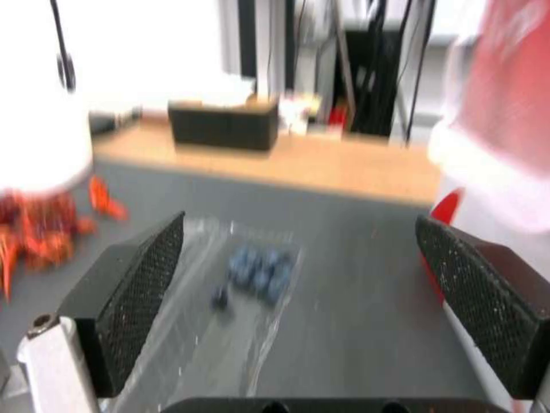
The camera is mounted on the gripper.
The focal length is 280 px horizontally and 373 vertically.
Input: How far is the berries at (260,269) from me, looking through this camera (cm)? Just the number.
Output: 34.5
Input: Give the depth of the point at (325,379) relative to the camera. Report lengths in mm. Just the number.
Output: 244
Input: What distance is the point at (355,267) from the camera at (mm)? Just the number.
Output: 353
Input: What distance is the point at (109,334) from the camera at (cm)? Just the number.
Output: 7.0
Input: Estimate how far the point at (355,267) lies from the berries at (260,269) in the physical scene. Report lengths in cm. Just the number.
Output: 12.0
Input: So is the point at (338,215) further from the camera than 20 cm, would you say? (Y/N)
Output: Y.
